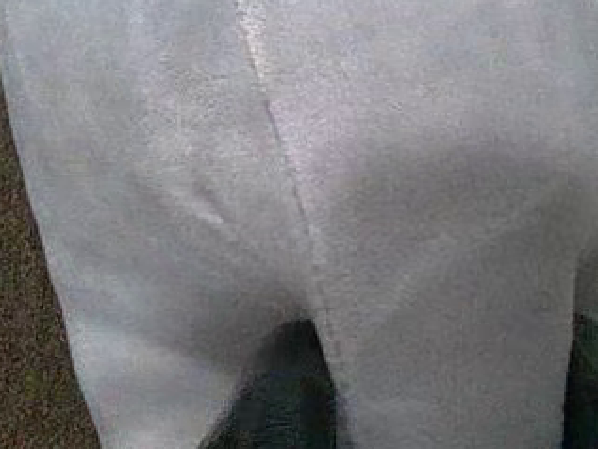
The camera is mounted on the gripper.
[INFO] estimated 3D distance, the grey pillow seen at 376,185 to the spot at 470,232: 1.0 centimetres
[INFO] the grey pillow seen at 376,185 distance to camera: 7.1 centimetres
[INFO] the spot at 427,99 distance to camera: 7.2 centimetres
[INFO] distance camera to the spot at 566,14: 7.6 centimetres
